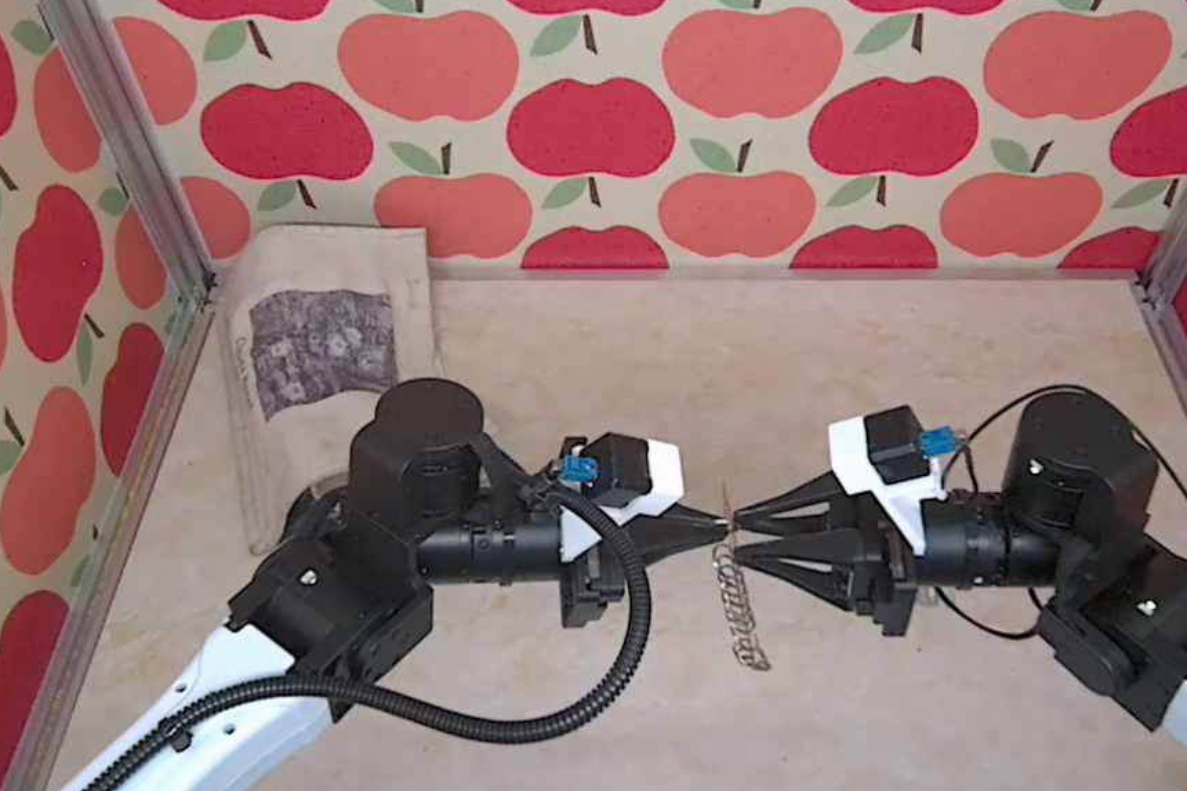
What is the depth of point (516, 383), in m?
1.141
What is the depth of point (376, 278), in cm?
116.3
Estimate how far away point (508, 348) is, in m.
1.178
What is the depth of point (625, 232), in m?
1.238
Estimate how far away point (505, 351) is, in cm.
117.2
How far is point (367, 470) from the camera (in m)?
0.516
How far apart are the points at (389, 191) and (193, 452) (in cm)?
37.1
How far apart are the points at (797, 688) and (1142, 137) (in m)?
0.719
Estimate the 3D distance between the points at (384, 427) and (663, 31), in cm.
67.3
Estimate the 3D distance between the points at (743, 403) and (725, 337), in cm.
10.2
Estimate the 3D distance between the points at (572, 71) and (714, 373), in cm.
36.8
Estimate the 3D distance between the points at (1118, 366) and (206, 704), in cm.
102.7
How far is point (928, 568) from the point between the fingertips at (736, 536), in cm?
11.4
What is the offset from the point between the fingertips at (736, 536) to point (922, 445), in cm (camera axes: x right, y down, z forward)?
8.8, -6.3, -9.1
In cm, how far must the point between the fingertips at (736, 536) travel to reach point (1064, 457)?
19.7
